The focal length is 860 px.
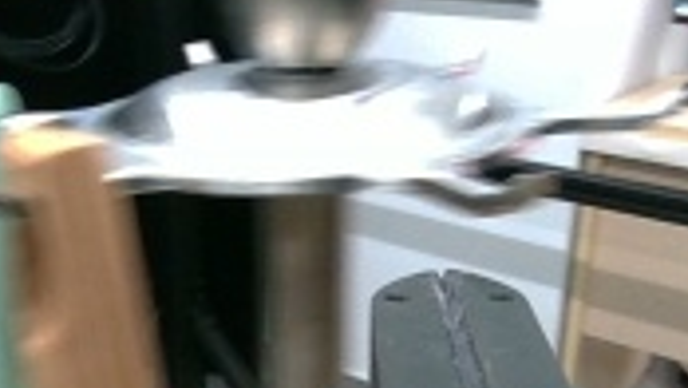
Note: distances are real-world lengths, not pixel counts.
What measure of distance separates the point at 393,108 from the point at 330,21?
0.059 feet

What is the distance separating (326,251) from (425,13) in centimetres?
151.1

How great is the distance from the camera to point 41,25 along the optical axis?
162.8cm

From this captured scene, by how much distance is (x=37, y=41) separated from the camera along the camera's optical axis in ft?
5.26

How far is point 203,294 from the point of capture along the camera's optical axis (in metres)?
1.75

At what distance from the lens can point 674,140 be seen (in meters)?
1.37

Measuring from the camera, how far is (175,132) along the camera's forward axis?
0.482ft

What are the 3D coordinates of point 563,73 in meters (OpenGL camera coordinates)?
(0.377, 0.203, -1.491)

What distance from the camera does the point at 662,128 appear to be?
1426mm

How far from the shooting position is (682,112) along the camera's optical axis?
4.936 feet

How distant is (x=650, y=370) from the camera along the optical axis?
2101 mm

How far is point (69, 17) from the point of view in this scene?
1.65 m

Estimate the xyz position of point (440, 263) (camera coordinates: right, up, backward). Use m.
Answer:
(0.196, -0.142, -1.718)

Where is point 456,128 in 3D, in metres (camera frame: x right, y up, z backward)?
(0.019, 0.011, -0.148)
